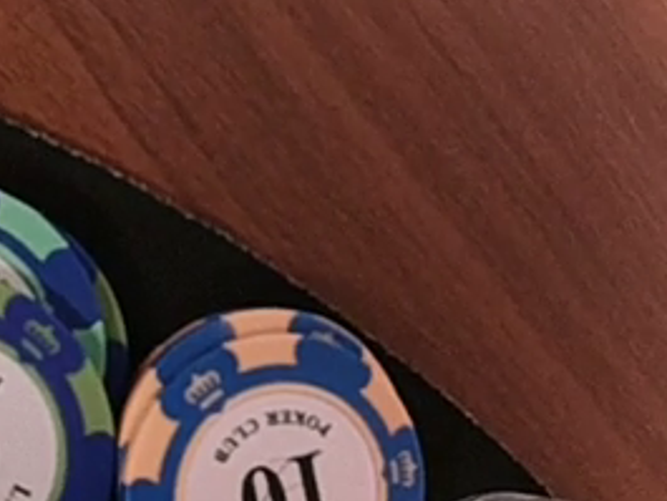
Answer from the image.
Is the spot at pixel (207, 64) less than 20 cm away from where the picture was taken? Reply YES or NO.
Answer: YES
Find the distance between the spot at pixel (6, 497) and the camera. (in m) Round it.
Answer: 0.09
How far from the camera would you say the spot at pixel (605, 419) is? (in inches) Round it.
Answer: 6
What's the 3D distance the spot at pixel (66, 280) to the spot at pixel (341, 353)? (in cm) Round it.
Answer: 3
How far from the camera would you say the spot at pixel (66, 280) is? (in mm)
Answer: 98
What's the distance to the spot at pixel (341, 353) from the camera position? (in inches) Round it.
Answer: 4
